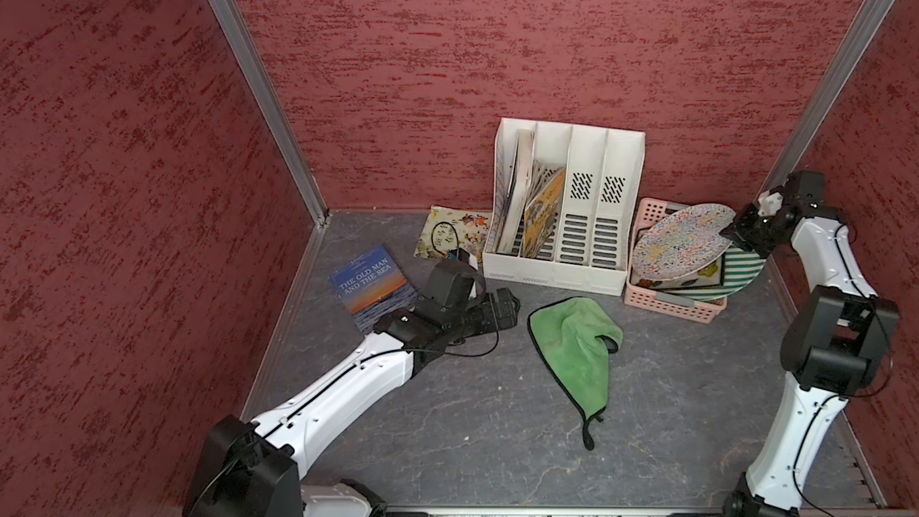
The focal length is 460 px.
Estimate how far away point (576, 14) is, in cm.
86.6
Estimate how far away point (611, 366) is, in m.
0.95
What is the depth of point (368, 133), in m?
1.08
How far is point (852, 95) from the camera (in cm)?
92.7
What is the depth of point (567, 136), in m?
1.03
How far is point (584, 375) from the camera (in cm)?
93.6
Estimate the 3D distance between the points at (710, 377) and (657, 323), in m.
0.15
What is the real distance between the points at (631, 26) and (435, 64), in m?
0.40
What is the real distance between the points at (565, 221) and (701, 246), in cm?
35.2
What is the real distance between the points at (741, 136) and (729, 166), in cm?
9.2
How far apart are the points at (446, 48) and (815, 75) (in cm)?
77.2
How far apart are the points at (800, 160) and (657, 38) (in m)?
0.49
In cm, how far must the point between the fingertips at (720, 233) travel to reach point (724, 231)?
1.4
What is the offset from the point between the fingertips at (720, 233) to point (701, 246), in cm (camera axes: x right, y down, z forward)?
-3.9, 2.9, 0.6
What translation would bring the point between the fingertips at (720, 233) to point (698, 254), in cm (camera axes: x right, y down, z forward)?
-5.0, 4.5, -0.5
